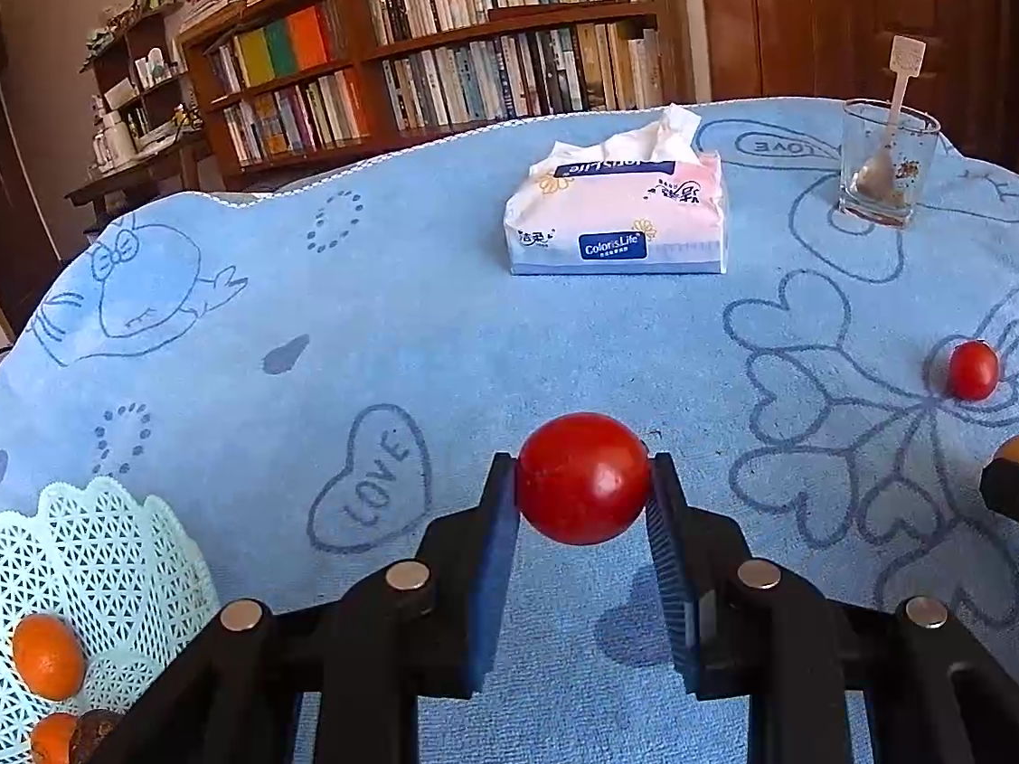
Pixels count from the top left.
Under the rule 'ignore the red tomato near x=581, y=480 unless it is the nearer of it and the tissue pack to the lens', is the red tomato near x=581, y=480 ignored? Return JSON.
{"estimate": "no"}
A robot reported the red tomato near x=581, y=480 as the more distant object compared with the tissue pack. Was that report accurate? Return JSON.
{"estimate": "no"}
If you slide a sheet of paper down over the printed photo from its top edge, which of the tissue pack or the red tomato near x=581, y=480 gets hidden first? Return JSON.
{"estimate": "the tissue pack"}
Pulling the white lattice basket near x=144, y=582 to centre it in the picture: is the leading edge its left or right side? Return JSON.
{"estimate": "right"}
